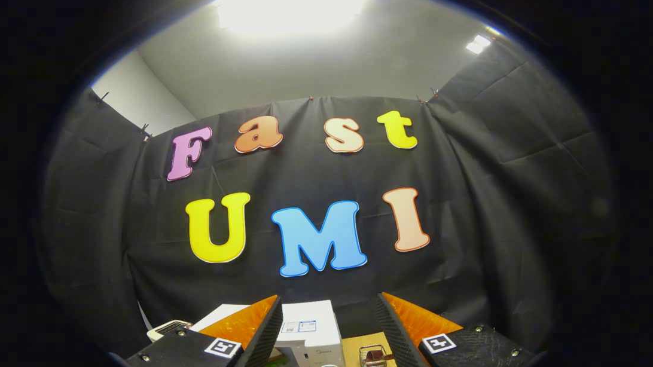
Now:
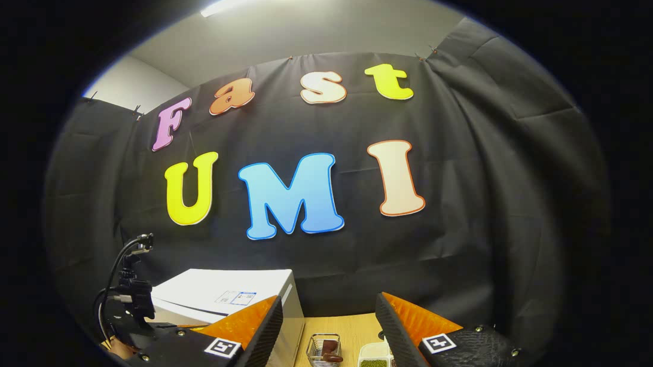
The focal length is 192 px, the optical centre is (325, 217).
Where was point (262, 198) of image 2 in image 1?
[295, 240]
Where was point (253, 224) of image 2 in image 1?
[286, 263]
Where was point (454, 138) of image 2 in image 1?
[450, 181]
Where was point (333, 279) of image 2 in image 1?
[360, 306]
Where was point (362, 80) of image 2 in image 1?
[375, 128]
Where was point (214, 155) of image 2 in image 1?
[246, 196]
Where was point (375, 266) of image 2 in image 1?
[393, 292]
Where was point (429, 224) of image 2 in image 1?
[433, 254]
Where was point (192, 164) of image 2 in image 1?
[220, 202]
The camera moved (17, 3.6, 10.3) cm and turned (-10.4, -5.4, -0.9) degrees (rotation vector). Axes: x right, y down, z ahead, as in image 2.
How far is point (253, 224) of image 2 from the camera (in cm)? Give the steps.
Same point in image 1: (286, 263)
Lens distortion: too large to triangulate
Depth ≈ 62.6 cm
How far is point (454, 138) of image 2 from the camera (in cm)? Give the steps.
Same point in image 1: (450, 181)
Lens distortion: too large to triangulate
Depth ≈ 55.7 cm
